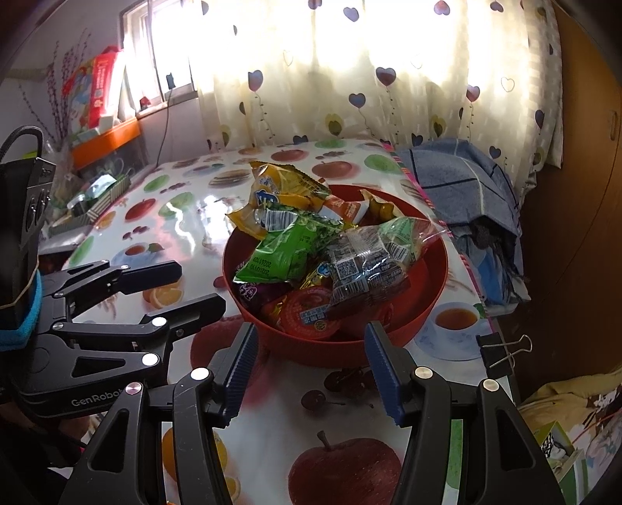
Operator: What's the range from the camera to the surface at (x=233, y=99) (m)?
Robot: The camera sees the surface at (x=233, y=99) at a depth of 0.526 m.
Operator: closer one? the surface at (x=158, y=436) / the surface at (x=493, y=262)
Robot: In this photo, of the surface at (x=158, y=436) and the surface at (x=493, y=262), the one closer to the camera is the surface at (x=158, y=436).
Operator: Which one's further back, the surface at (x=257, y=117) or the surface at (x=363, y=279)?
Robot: From the camera's viewpoint, the farther of the surface at (x=257, y=117) and the surface at (x=363, y=279) is the surface at (x=257, y=117).
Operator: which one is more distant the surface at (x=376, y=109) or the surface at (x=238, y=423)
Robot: Of the surface at (x=376, y=109) and the surface at (x=238, y=423), the camera is farther from the surface at (x=376, y=109).
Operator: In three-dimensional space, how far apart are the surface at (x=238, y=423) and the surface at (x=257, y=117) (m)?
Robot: Going straight from the surface at (x=238, y=423) to the surface at (x=257, y=117) covers 0.696 m.
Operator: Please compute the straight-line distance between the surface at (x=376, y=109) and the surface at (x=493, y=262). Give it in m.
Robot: In the real scene, the surface at (x=376, y=109) and the surface at (x=493, y=262) are separated by 0.512 m, point to point.
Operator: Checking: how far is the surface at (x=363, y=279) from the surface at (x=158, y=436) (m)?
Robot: A straight line from the surface at (x=363, y=279) to the surface at (x=158, y=436) would be 0.142 m long.
